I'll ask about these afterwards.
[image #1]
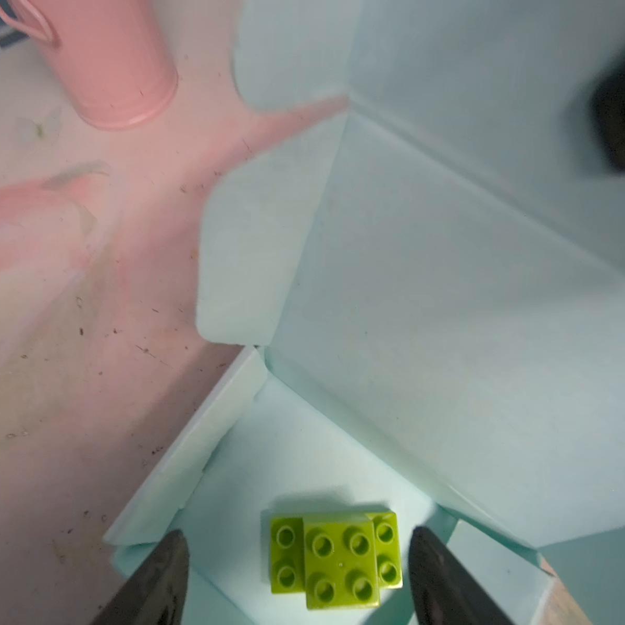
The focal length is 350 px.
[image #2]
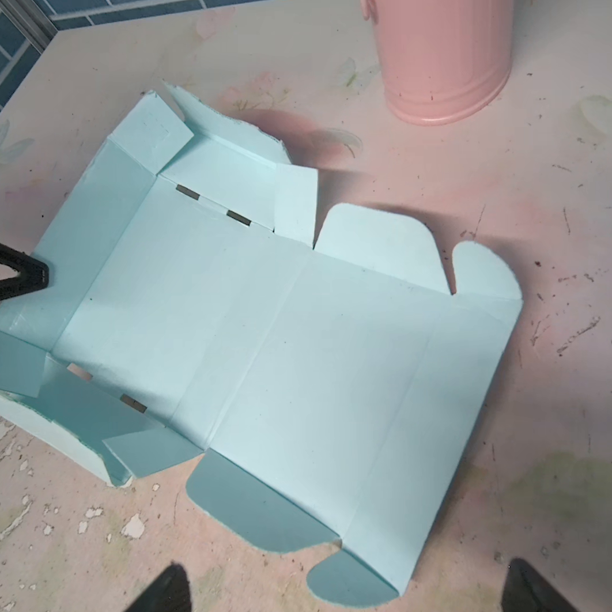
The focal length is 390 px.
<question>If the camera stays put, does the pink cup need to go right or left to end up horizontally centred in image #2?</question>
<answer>Left</answer>
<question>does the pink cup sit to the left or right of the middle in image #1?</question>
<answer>Left</answer>
